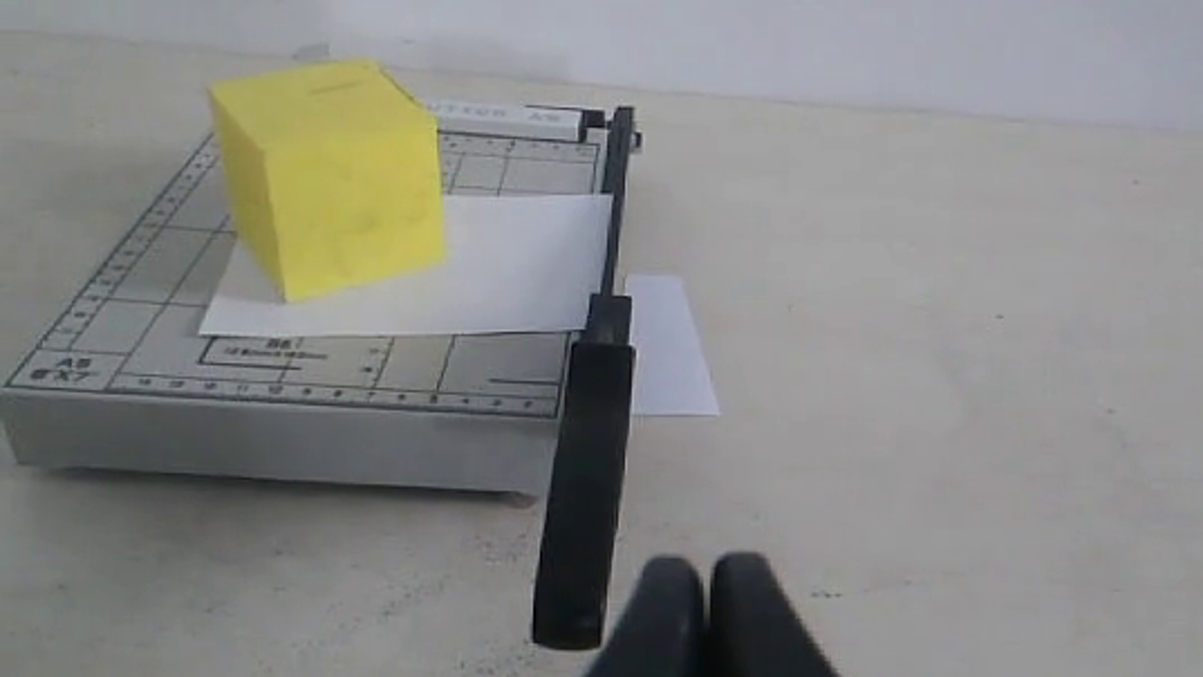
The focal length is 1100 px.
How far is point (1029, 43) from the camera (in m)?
0.66
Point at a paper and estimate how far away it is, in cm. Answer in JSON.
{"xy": [520, 272], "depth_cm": 42.9}
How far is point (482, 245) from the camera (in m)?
0.44
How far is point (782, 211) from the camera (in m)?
0.57
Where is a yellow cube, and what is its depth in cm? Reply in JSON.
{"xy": [325, 144], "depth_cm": 37.4}
